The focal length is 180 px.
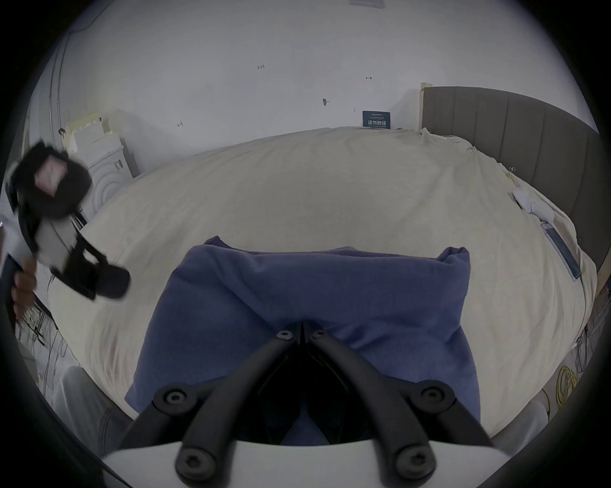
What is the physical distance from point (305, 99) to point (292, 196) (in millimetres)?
940

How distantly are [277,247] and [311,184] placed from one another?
0.509 feet

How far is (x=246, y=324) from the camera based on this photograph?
0.398 ft

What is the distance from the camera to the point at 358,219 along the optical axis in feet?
0.71

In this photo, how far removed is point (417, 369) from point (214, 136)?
4.493ft

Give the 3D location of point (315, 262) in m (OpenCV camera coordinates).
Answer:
(0.007, 0.013, 0.126)

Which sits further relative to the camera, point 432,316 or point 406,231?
point 406,231

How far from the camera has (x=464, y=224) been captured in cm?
18.5

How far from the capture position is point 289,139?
0.71 m

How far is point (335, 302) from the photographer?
0.11 m

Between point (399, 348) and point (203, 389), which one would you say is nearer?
point (203, 389)

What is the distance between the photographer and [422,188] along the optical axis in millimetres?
257

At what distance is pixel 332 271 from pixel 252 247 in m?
0.11

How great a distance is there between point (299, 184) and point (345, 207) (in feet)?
0.35

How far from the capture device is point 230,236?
0.720 feet

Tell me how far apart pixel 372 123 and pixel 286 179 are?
94.5 cm

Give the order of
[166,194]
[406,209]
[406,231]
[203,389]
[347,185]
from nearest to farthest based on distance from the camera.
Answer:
[203,389] → [406,231] → [406,209] → [347,185] → [166,194]

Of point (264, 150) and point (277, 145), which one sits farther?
point (277, 145)

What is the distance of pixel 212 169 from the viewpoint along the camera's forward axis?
0.48 m

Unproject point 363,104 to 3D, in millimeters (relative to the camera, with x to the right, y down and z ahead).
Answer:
(340, -819, 827)

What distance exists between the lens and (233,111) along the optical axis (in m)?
0.87

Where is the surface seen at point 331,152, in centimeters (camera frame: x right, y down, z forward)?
(6.8, -24.1, 43.6)

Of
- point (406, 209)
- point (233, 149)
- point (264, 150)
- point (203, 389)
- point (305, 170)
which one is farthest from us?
point (233, 149)
